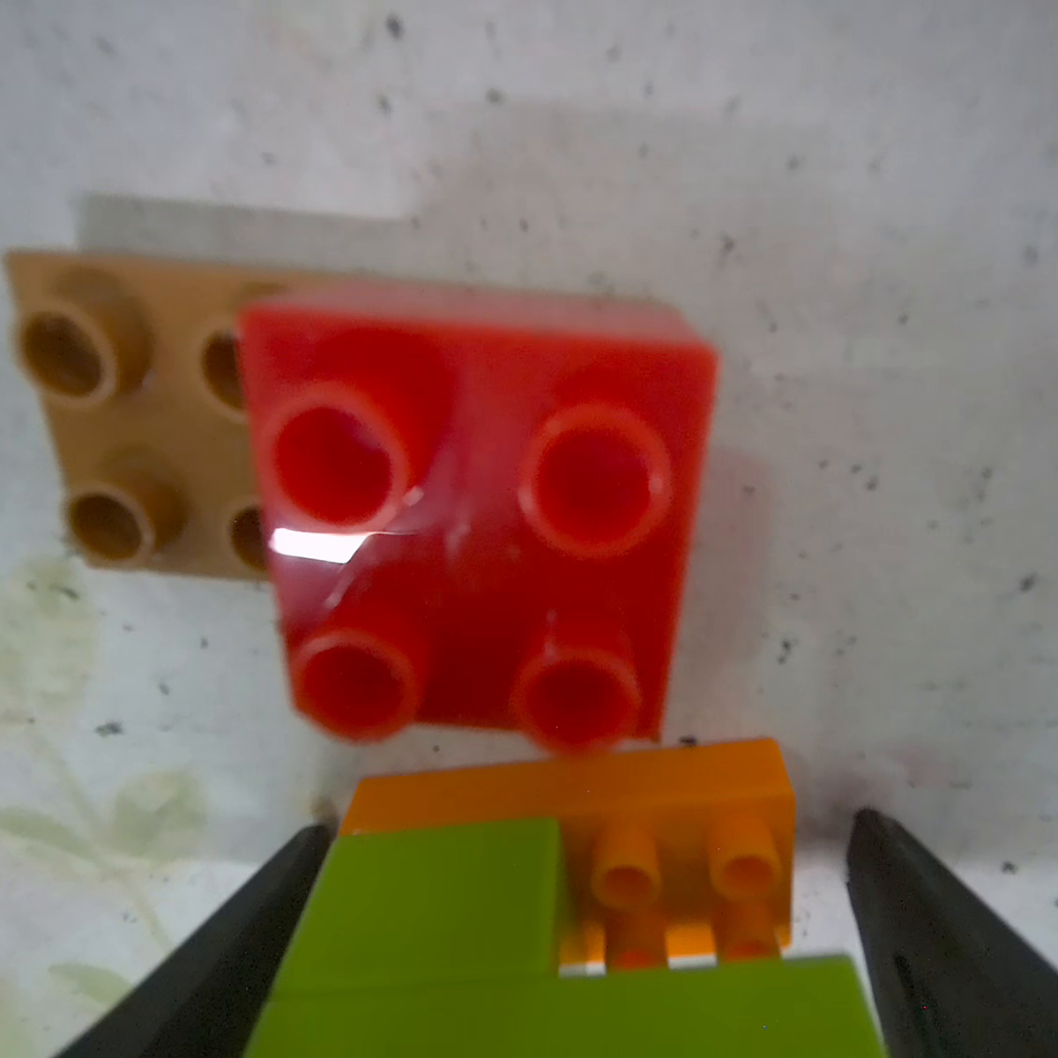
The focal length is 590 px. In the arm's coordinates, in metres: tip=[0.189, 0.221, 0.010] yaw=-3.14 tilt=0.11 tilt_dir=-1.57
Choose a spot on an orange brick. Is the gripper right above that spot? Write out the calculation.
Orange brick: at (666, 786)
Where the gripper would land: (593, 855)
Error right in the picture ≈ 0.009 m
Error up in the picture ≈ 0.021 m
Picture right, in the arm's axes = (cos(yaw), sin(yaw)) = (cos(-3.14), sin(-3.14)) = (-1.000, -0.002)
Picture up, in the arm's axes = (-sin(yaw), cos(yaw)) = (0.002, -1.000)
Move = error right * picture right + error up * picture up = 0.009 * (-1.000, -0.002) + 0.021 * (0.002, -1.000) = (-0.009, -0.021) m
New position = tip + move = (0.189, 0.221) + (-0.009, -0.021) = (0.180, 0.200) m
Length of the move = sqrt((-0.009)^2 + (-0.021)^2) = 0.023 m
Lined up (within 0.02 m)? 0.023 >= 0.02, so no
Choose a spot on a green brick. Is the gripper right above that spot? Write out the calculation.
Green brick: at (429, 899)
Where the gripper would land: (593, 855)
Error right in the picture ≈ -0.020 m
Error up in the picture ≈ 0.017 m, after correcting for the viewing angle (in raw pixels, the point is below the landing spot)
Picture right, in the arm's axes = (cos(yaw), sin(yaw)) = (cos(-3.14), sin(-3.14)) = (-1.000, -0.002)
Picture up, in the arm's axes = (-sin(yaw), cos(yaw)) = (0.002, -1.000)
Move = error right * picture right + error up * picture up = -0.020 * (-1.000, -0.002) + 0.017 * (0.002, -1.000) = (0.020, -0.017) m
New position = tip + move = (0.189, 0.221) + (0.020, -0.017) = (0.209, 0.204) m
Length of the move = sqrt(0.020^2 + (-0.017)^2) = 0.026 m
Lined up (within 0.02 m)? 0.026 >= 0.02, so no
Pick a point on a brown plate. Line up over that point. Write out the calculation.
Brown plate: at (117, 413)
Where the gripper would land: (593, 855)
Error right in the picture ≈ -0.049 m
Error up in the picture ≈ 0.069 m
Picture right, in the arm's axes = (cos(yaw), sin(yaw)) = (cos(-3.14), sin(-3.14)) = (-1.000, -0.002)
Picture up, in the arm's axes = (-sin(yaw), cos(yaw)) = (0.002, -1.000)
Move = error right * picture right + error up * picture up = -0.049 * (-1.000, -0.002) + 0.069 * (0.002, -1.000) = (0.049, -0.069) m
New position = tip + move = (0.189, 0.221) + (0.049, -0.069) = (0.238, 0.152) m
Length of the move = sqrt(0.049^2 + (-0.069)^2) = 0.085 m
Already lined up (within 0.02 m)? 0.085 >= 0.02, so no
